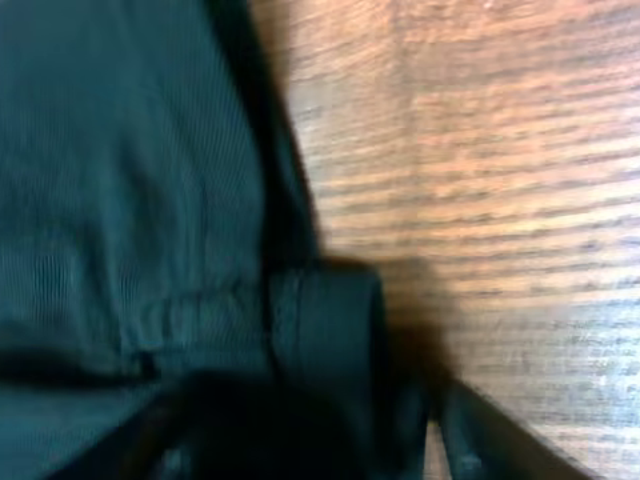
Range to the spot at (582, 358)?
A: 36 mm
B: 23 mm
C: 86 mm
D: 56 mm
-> C
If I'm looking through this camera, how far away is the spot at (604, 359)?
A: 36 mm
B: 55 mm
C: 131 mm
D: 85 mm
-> D
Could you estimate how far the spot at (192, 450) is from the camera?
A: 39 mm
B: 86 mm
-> B
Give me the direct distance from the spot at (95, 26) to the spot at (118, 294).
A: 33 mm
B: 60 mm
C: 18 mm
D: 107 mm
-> B
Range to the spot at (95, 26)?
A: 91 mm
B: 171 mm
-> A
